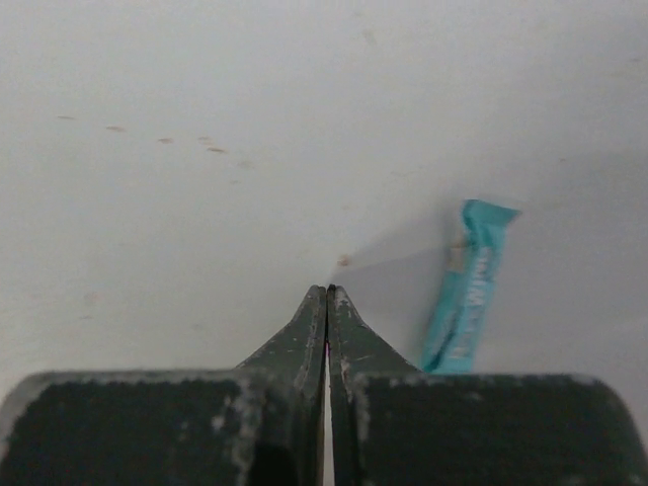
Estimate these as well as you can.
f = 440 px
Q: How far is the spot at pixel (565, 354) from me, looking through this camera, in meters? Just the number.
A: 0.170
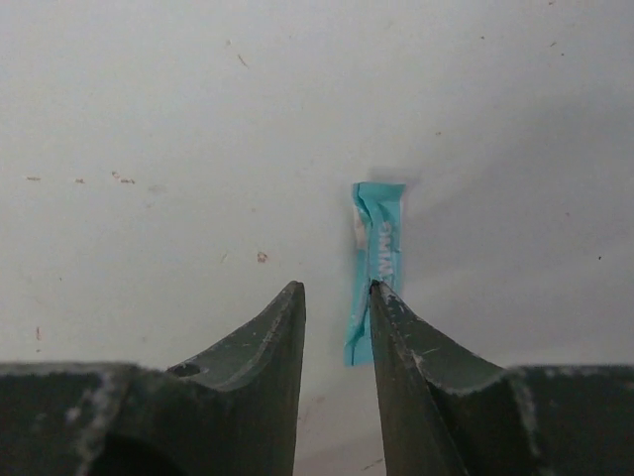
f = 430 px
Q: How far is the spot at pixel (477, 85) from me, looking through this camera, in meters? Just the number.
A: 0.172
